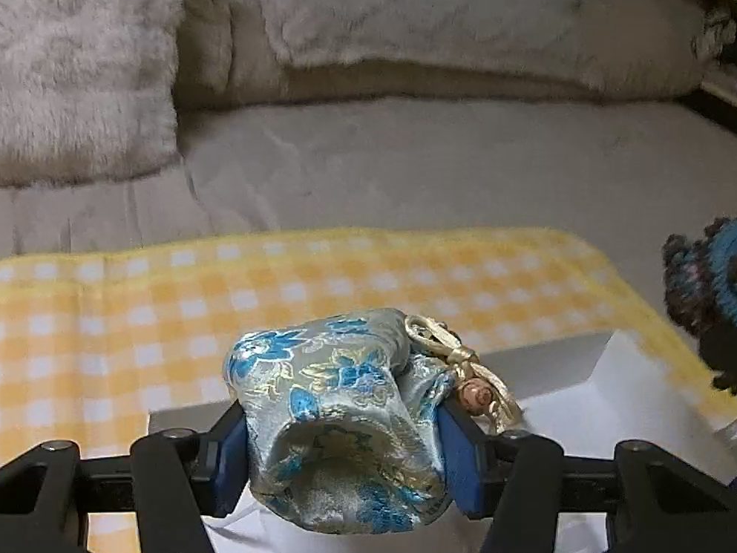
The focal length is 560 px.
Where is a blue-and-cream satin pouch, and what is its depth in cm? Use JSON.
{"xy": [338, 400], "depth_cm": 12.2}
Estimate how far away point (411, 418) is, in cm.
13.3
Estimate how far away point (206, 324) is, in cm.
38.7
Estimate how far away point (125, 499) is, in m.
0.094
